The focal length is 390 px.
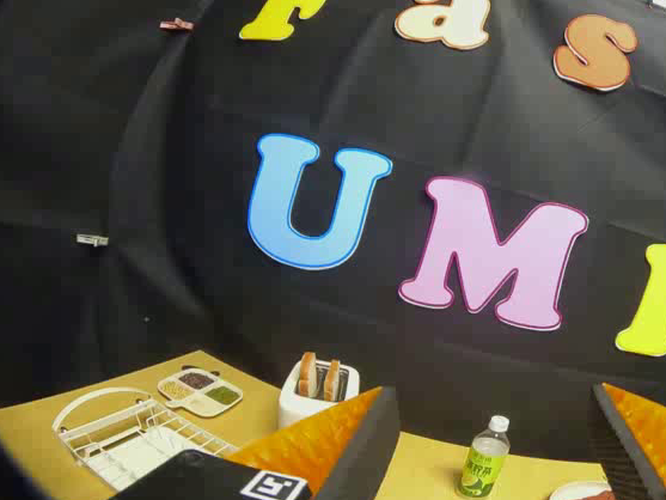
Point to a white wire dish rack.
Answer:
(139, 447)

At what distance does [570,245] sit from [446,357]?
0.372 metres

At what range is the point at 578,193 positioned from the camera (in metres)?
0.671

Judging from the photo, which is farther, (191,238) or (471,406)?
(191,238)

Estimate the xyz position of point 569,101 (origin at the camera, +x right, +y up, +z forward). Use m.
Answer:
(0.480, 0.379, 0.672)

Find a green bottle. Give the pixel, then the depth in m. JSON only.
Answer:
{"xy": [482, 461], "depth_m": 0.469}

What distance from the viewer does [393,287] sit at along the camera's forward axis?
2.608ft

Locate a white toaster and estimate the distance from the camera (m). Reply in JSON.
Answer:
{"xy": [317, 390], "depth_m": 0.602}

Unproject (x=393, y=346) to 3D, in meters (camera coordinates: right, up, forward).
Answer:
(0.117, -0.230, 0.795)

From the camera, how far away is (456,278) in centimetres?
75.6

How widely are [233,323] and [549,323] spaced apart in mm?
724

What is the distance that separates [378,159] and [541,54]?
18.32 inches

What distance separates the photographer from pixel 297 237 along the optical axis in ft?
2.839

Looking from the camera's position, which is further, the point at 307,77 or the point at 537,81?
the point at 307,77

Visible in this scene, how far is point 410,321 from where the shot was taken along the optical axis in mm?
784

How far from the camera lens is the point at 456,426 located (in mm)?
754

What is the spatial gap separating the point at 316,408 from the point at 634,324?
0.668 metres

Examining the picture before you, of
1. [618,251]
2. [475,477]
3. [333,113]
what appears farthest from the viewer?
[333,113]

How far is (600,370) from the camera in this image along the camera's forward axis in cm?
65.5

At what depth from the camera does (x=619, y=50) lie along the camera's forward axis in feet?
2.047
